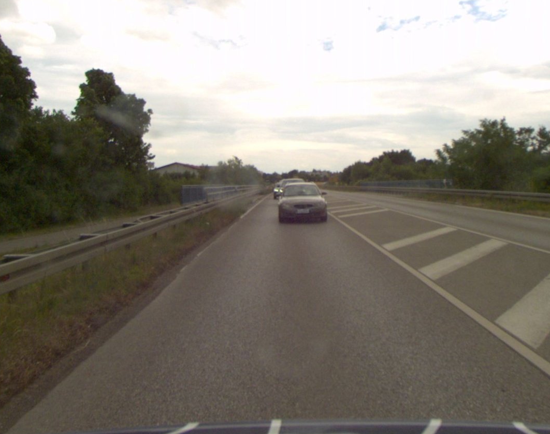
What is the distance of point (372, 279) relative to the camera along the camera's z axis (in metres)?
7.76

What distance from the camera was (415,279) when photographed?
7.67m

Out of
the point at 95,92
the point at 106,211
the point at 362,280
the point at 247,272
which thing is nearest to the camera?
the point at 362,280

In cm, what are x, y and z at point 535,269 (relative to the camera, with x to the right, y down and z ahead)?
(444, 88, 807)

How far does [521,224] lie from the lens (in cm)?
1484

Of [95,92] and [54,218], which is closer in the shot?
[54,218]

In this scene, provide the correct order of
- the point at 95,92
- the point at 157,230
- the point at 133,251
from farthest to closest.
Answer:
the point at 95,92 > the point at 157,230 > the point at 133,251

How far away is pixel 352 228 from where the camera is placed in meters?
15.3

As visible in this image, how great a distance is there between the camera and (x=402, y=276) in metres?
7.75

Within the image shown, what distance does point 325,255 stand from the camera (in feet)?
33.5

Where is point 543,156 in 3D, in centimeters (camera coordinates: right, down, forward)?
(1722, -391, 2994)

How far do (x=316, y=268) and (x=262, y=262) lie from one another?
1.29 m

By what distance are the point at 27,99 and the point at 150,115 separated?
812 cm

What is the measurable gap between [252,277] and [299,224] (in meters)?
9.26

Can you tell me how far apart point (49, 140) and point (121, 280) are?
14.5 metres

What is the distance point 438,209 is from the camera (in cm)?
2216

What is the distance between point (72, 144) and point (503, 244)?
55.2 ft

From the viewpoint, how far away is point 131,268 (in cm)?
801

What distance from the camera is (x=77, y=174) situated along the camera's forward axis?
2039 centimetres

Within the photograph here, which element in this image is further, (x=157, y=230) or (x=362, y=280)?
(x=157, y=230)

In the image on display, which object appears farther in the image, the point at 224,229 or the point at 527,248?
the point at 224,229

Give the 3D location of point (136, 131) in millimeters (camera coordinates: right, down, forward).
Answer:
(-7084, -4468, 24091)

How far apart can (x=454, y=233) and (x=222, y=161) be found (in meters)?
55.9
